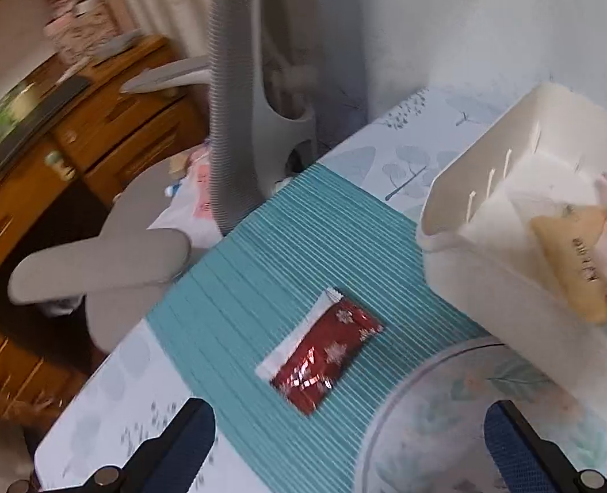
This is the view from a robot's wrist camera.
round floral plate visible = yes
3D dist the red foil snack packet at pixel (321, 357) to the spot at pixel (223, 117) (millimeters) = 217
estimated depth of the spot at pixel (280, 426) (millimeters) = 224
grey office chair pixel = (242, 88)
